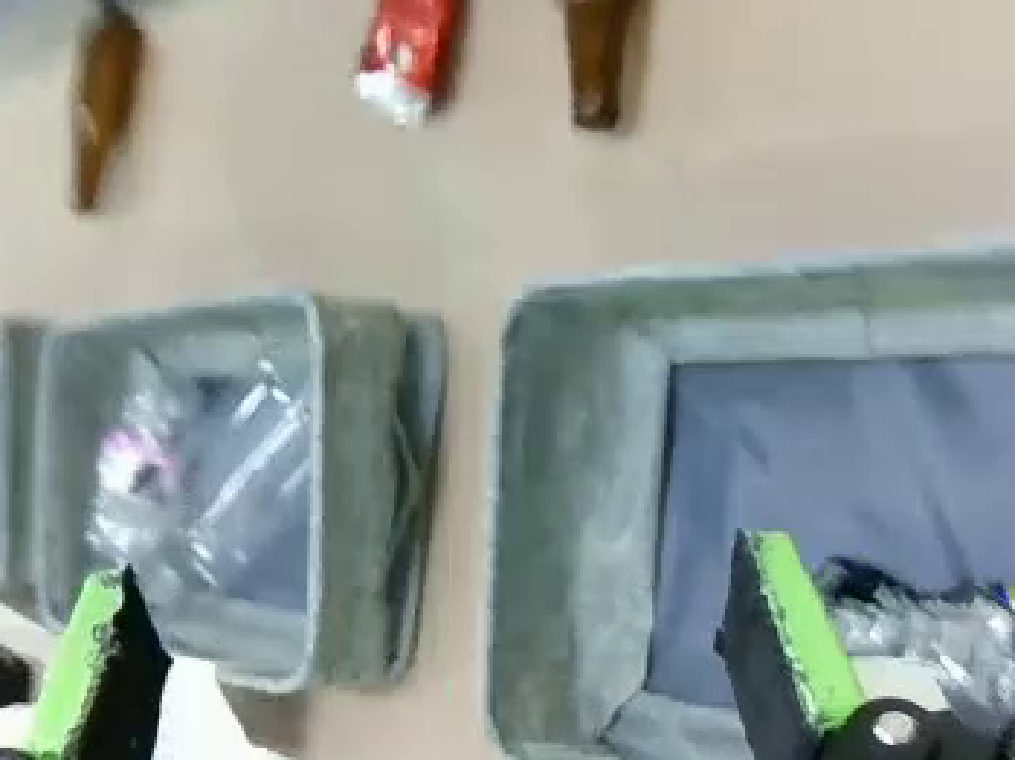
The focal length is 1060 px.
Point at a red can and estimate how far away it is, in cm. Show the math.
Position in the image: (401, 76)
Opposite edges: (377, 9), (459, 27)
Size in the image = sqrt((459 - 377)**2 + (27 - 9)**2) = 84 px
Physical size ~ 5.3 cm
Depth = focal length * physical size / size in the image = 1060 * 5.3 / 84 = 66.9 cm
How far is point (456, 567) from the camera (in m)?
0.58
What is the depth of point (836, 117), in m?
0.48
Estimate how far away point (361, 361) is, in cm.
57.0
